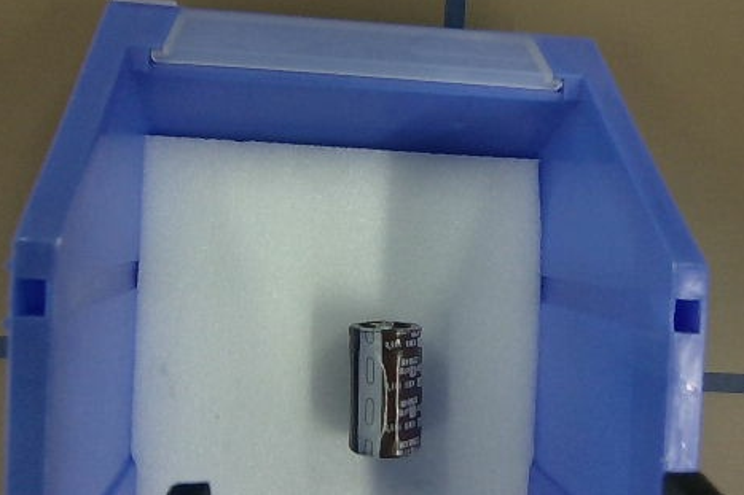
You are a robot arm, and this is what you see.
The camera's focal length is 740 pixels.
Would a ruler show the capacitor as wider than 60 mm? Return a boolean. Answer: False
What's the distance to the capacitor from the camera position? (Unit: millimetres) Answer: 300 mm.
